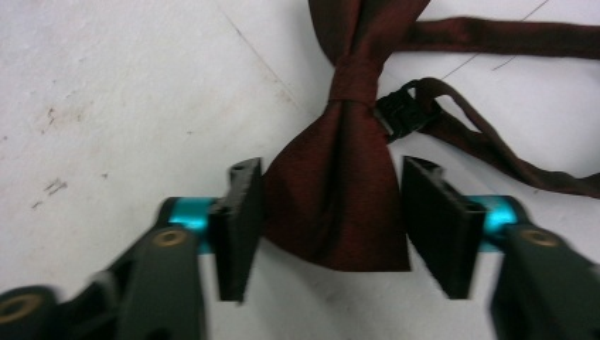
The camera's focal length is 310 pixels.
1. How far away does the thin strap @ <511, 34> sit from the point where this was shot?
In camera coordinates, the thin strap @ <511, 34> has a depth of 12.0 centimeters.
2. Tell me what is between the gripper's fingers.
a dark red bow tie
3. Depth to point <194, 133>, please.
Seen from the camera, point <194, 133> lies at a depth of 12.6 centimeters.
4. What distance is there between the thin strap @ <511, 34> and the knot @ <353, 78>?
distance from the thin strap @ <511, 34> to the knot @ <353, 78> is roughly 7.9 centimeters
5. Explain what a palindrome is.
A palindrome is a word or phrase that reads the same forwards and backwards, such as "level".
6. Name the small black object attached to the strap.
a plastic clasp
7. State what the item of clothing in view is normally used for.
It is worn around the neck as a dressy accessory, usually with a collared shirt.
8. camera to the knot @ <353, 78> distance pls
The knot @ <353, 78> lies at roughly 8.9 centimeters from the camera.
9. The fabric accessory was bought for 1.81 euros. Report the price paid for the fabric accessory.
The fabric accessory cost 1.81 euros.
